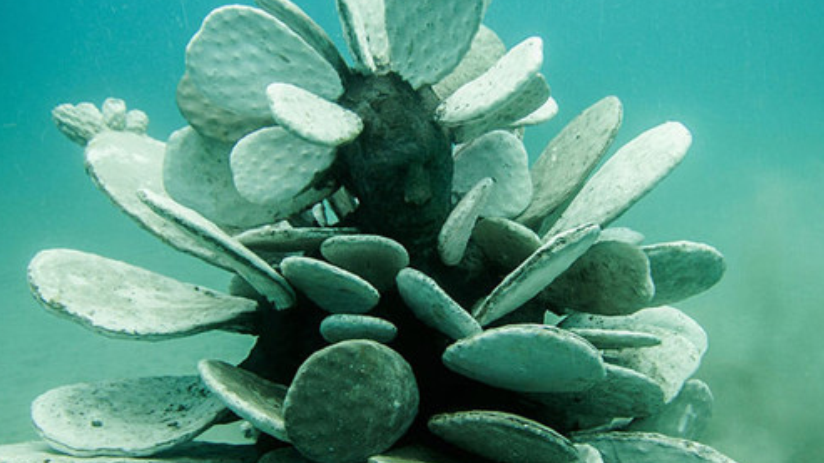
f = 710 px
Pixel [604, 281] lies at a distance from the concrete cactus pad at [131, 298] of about 0.9 m.
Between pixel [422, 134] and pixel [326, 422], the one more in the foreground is pixel [326, 422].
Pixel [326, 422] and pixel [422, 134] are 0.5 m apart.
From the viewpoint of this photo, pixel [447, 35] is 1.3 m away.
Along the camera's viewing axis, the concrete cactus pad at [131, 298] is 1.4 m out.
